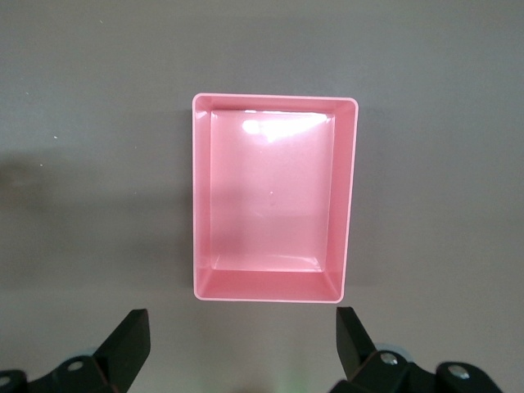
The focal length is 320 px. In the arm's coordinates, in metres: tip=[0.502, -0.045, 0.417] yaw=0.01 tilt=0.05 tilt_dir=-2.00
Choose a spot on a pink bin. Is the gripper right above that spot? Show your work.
Pink bin: pixel (273, 155)
Spot straight below the gripper: (260, 193)
Gap right in the image ≈ 0.025 m
Gap up in the image ≈ 0.068 m
Image right, in the arm's axes = (cos(yaw), sin(yaw)) = (cos(0.01), sin(0.01)) = (1.000, 0.010)
Image up, in the arm's axes = (-sin(yaw), cos(yaw)) = (-0.010, 1.000)
Move = gap right * image right + gap up * image up = 0.025 * (1.000, 0.010) + 0.068 * (-0.010, 1.000) = (0.024, 0.068) m
Target = tip + move = (0.502, -0.045) + (0.024, 0.068) = (0.526, 0.023) m
Distance to move = sqrt(0.024^2 + 0.068^2) = 0.072 m
Lined up (within 0.02 m)? 0.072 >= 0.02, so no
